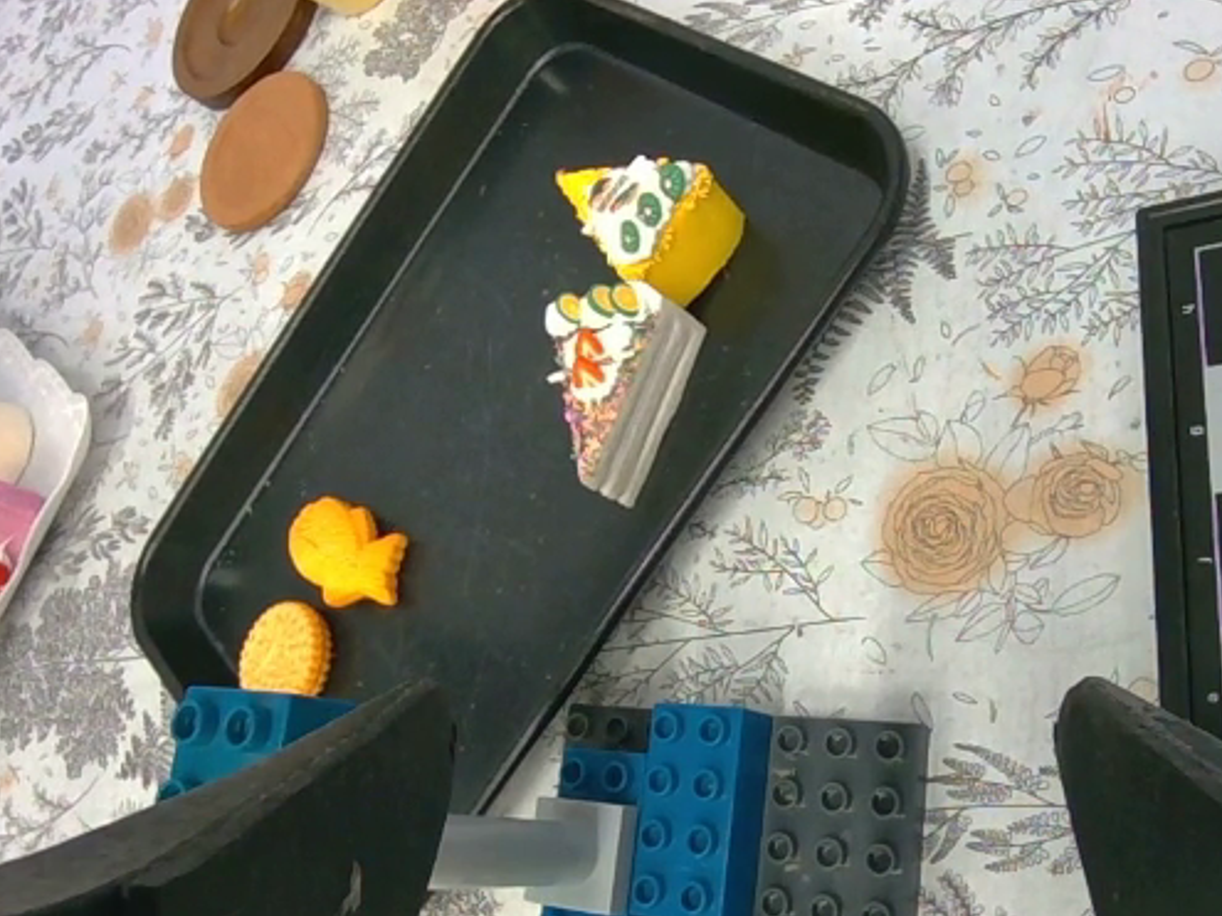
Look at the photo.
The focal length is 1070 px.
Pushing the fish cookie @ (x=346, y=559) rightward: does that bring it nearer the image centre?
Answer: Yes.
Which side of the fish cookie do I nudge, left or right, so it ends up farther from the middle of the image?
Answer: Right.
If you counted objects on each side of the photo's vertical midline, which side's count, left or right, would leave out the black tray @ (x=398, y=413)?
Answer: Right.
